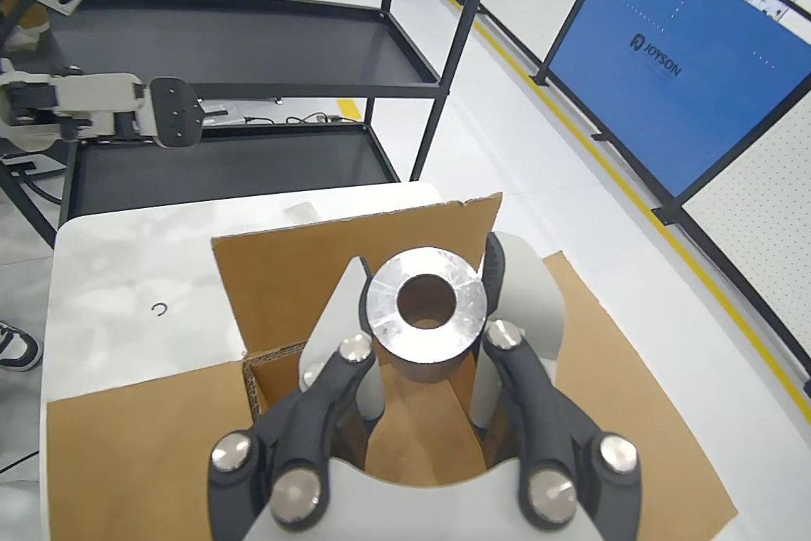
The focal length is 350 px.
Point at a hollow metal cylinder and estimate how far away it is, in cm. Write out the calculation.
Location: (383, 308)
Endpoints: (382, 265), (468, 351)
Span in the image = √((468 − 382)² + (351 − 265)²) = 122 px
Real span ≈ 3.7 cm
Distance from the camera = focal length × real span ÷ span in the image = 350 × 3.7 ÷ 122 = 10.6 cm
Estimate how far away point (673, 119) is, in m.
1.987
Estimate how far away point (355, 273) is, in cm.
11.2
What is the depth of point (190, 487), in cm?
21.3
